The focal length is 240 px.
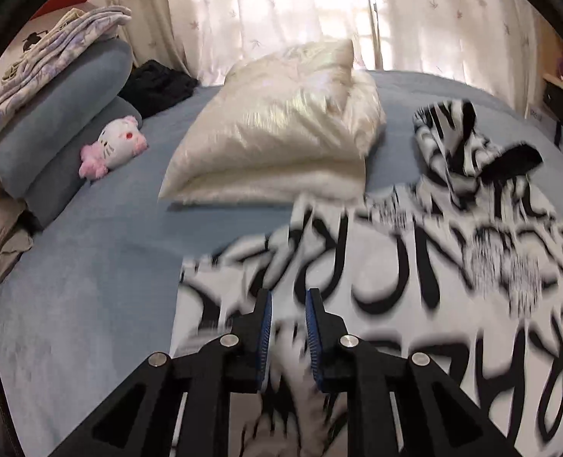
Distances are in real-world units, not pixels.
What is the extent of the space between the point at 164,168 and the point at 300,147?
0.319m

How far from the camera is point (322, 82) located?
0.744 ft

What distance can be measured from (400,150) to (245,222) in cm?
24.5

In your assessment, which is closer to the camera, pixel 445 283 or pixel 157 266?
pixel 445 283

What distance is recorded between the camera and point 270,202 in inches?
10.05

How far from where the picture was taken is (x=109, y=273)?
24.0cm

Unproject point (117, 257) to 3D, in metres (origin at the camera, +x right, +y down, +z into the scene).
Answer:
(-0.220, 0.036, 0.259)

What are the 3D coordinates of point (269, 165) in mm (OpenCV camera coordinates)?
(-13, -67, 242)

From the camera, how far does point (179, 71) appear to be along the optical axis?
38.86 inches

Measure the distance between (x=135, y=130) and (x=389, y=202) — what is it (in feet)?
2.199

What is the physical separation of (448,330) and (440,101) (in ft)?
2.138

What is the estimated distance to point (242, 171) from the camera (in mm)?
252

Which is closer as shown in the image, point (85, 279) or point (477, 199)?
point (477, 199)

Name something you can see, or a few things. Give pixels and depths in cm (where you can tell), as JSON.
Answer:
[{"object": "folded lilac-patterned cloth", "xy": [49, 55]}, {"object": "pale curtains", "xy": [286, 16]}, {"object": "grey-blue bed", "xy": [94, 283], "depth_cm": 22.9}, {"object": "white-and-pink plush cat toy", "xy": [114, 146], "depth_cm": 49.2}, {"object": "black-and-white graffiti-print garment", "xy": [419, 303]}, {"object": "shiny cream pillow", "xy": [278, 130], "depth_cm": 21.6}]

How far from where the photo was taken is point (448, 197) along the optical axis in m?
0.207

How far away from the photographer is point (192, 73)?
3.394 feet

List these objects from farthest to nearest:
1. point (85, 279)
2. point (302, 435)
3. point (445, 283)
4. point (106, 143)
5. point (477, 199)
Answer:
point (106, 143), point (85, 279), point (477, 199), point (445, 283), point (302, 435)

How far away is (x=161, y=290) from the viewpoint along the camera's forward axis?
0.210 m
